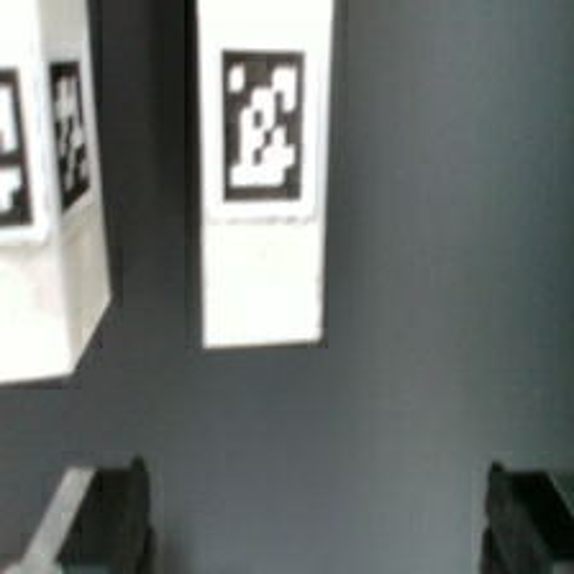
Q1. Compute the depth difference, the spot at pixel (244,436) minus the spot at pixel (11,34).
A1. 5.8 cm

